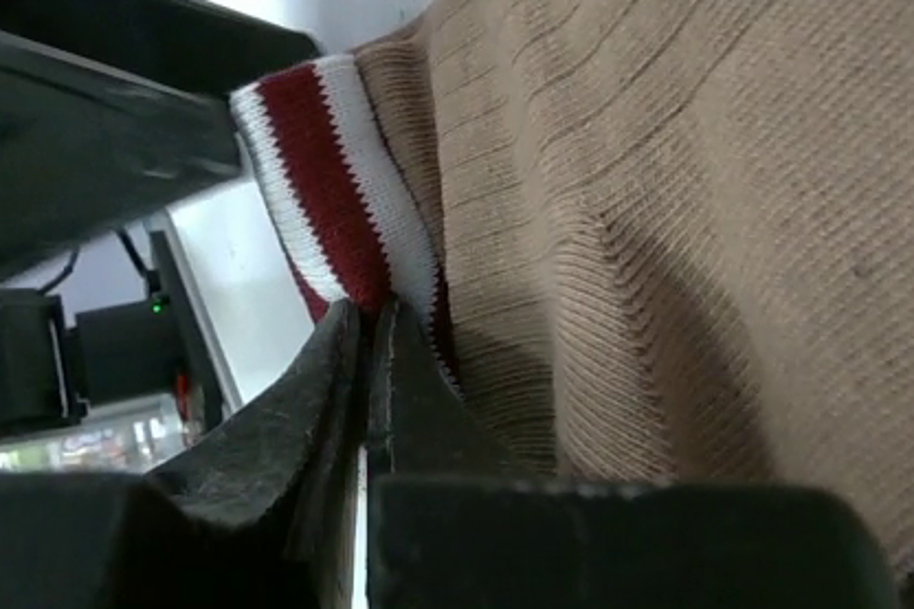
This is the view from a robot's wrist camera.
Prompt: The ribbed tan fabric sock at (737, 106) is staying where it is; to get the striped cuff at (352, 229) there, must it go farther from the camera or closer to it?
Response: closer

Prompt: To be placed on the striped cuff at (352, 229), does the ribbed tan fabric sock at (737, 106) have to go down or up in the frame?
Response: down

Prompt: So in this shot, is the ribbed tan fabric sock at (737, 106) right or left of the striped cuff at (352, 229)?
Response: right

